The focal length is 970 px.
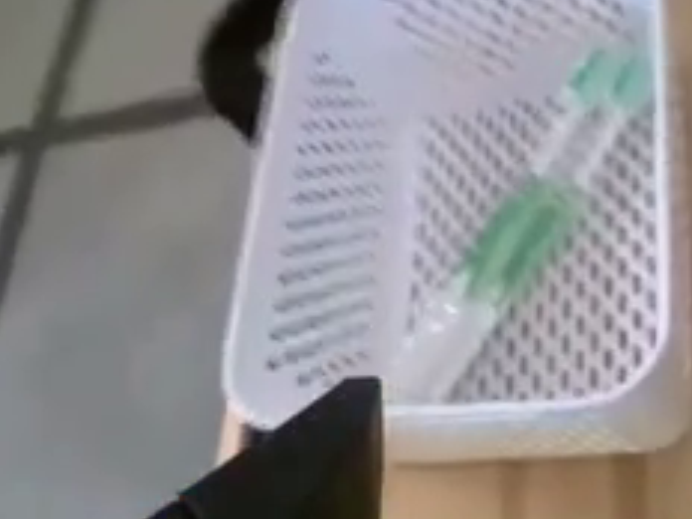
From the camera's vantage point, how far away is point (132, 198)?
188.2 cm

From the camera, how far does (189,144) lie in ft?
6.16

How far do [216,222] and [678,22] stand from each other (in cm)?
138.7

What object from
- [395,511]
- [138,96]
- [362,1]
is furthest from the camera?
[138,96]

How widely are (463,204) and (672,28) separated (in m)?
0.12

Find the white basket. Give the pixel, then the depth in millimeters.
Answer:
(317, 296), 370 millimeters

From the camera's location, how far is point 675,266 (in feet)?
0.89

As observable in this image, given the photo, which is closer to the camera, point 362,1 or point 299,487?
point 299,487

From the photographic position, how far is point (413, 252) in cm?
41.2

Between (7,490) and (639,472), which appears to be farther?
(7,490)

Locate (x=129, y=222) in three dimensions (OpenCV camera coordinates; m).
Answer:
(-0.392, -0.068, 1.854)

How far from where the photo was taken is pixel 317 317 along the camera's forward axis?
1.203ft

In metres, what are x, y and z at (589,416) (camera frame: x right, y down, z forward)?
(0.069, 0.044, 0.266)

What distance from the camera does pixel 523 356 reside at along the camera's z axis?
0.37 m

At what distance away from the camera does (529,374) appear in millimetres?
360

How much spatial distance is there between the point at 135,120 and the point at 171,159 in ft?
0.54

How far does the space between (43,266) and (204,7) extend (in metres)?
0.62

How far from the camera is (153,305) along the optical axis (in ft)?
5.65
